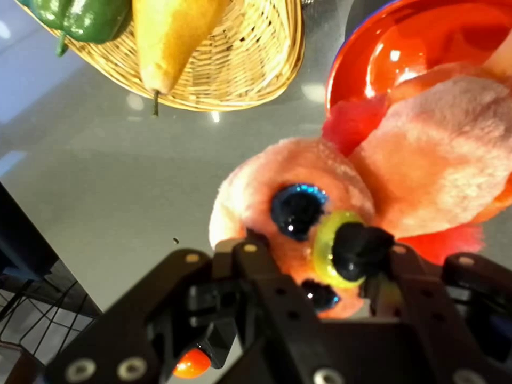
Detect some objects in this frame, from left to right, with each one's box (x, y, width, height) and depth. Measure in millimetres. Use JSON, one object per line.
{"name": "wicker basket", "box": [67, 0, 238, 111], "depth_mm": 295}
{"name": "yellow pear", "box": [133, 0, 97, 98], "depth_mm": 256}

